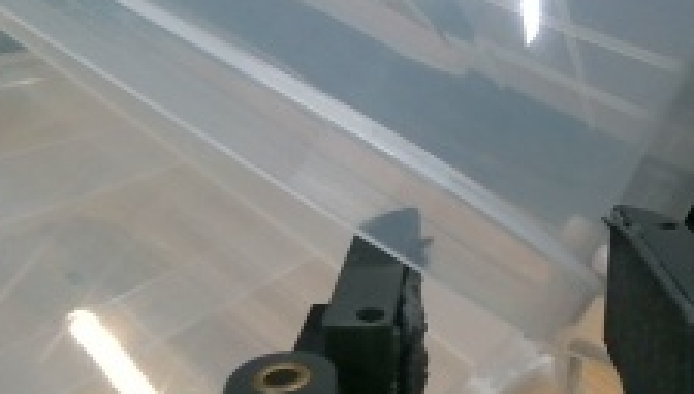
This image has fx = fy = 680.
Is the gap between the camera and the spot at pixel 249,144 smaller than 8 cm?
No.

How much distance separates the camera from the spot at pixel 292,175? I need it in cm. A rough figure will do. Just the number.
12

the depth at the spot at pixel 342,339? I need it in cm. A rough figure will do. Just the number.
8

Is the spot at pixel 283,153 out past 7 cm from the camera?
Yes.

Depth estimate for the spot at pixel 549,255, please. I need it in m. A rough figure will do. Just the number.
0.10

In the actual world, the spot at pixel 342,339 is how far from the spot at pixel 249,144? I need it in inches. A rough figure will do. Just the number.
2

